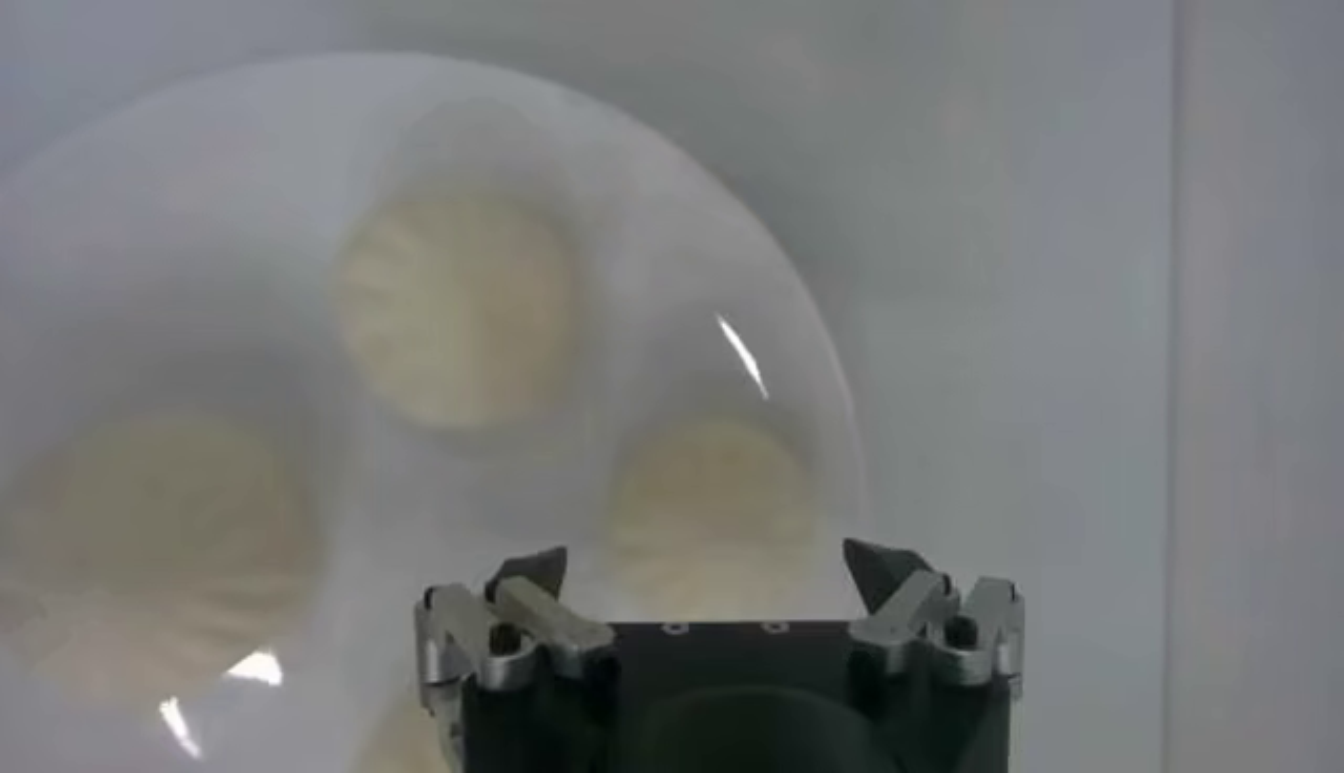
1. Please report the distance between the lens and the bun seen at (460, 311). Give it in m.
~0.242 m
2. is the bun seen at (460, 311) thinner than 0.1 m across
yes
